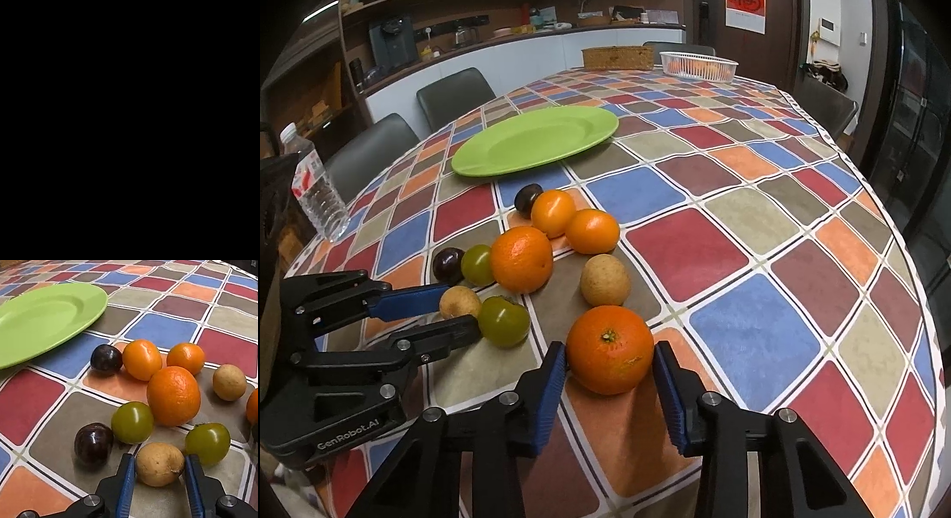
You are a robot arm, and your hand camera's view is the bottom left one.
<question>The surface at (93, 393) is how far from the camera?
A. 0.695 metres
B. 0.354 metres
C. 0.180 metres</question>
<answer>C</answer>
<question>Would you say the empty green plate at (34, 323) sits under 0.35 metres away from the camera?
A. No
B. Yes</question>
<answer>B</answer>
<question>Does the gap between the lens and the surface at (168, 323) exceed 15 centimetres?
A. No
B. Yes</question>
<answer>B</answer>
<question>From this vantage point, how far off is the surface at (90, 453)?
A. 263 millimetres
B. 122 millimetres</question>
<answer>B</answer>
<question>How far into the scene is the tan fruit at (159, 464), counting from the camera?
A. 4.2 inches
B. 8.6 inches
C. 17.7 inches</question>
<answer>A</answer>
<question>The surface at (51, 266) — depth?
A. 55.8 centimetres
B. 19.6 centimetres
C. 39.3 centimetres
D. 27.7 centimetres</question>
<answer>A</answer>
